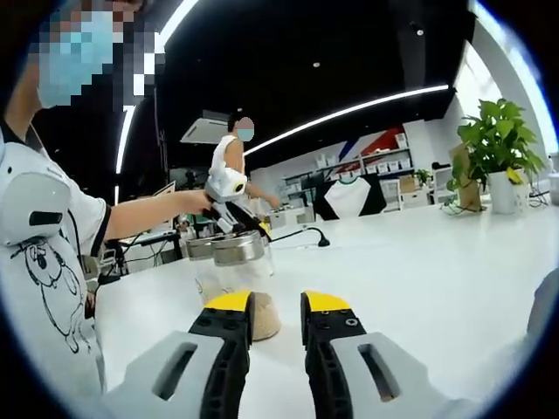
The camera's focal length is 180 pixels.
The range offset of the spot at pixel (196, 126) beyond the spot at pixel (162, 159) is 192 cm.
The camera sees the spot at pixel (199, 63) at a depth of 169 cm.
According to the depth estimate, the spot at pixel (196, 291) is 34 cm from the camera.
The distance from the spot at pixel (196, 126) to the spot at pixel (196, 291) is 327 cm.
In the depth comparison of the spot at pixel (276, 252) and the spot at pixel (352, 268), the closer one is the spot at pixel (352, 268).
